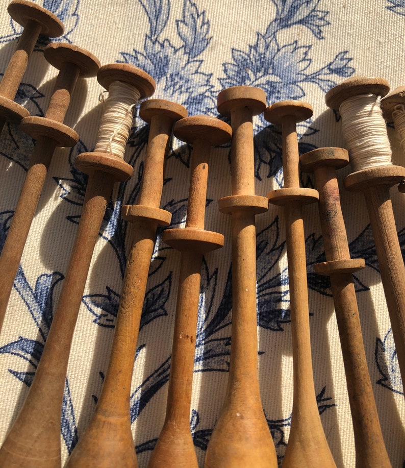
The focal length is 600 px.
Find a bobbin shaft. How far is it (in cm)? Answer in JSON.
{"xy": [243, 374], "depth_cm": 11.4}
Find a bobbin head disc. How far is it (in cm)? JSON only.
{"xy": [355, 90], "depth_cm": 12.9}
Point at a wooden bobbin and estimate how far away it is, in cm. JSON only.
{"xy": [302, 366], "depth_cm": 11.6}
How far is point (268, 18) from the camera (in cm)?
14.6
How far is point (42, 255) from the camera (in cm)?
12.5
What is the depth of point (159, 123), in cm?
12.8
